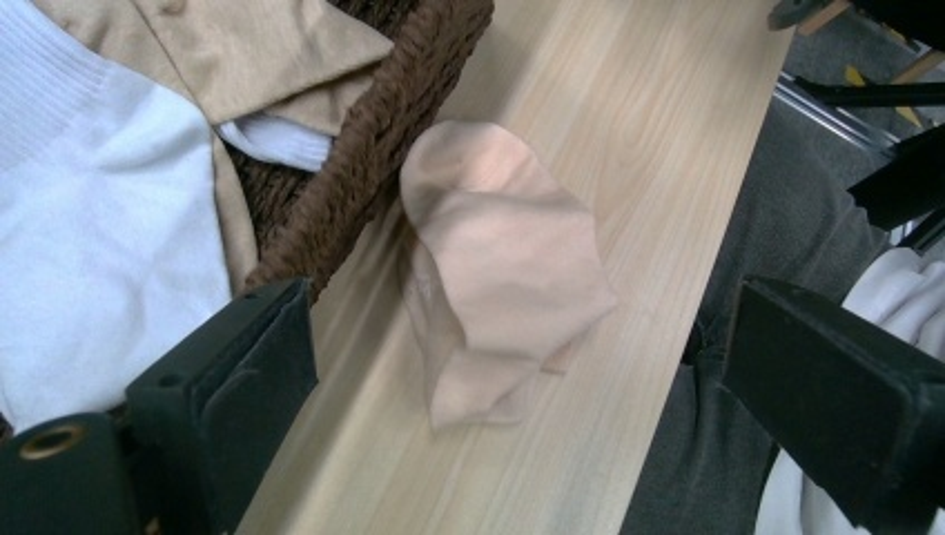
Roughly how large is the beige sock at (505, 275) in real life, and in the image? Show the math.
Physical size ~ 13.1 cm
Opposite edges: (474, 124), (530, 395)
Size in the image = sqrt((530 - 474)**2 + (395 - 124)**2) = 277 px
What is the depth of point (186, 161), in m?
0.196
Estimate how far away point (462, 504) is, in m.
0.211
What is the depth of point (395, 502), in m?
0.205
